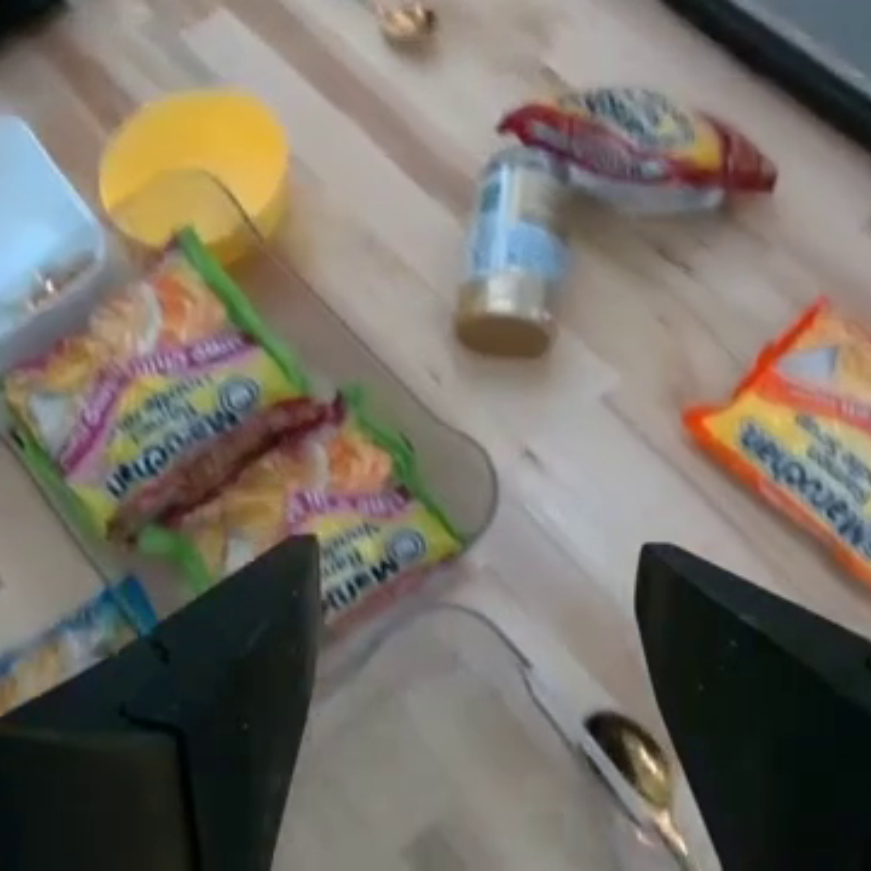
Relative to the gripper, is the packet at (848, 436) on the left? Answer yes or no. No
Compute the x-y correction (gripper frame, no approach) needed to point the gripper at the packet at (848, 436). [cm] It's 22.0 cm right and 8.8 cm down.
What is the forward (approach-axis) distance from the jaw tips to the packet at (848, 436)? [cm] The packet at (848, 436): 29.0 cm.
